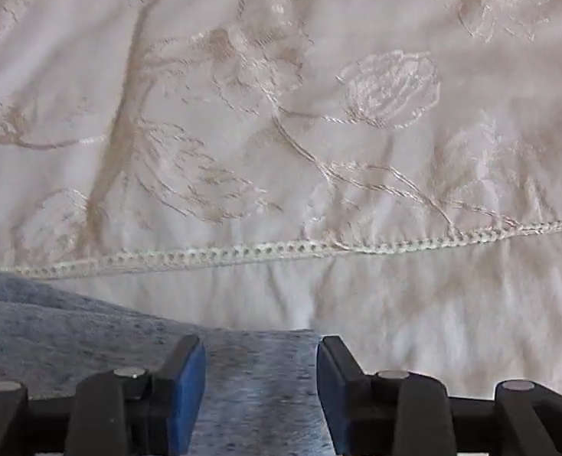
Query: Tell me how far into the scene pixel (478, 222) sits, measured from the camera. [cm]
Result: It's about 22.7 cm away.
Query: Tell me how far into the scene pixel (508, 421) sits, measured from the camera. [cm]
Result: It's about 8.0 cm away.
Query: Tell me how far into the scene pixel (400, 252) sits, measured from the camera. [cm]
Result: It's about 22.2 cm away.
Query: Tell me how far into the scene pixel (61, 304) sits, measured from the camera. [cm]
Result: It's about 19.4 cm away.
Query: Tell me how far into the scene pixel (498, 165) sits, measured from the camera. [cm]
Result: It's about 24.2 cm away.
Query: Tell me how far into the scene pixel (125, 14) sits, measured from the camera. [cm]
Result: It's about 30.2 cm away.
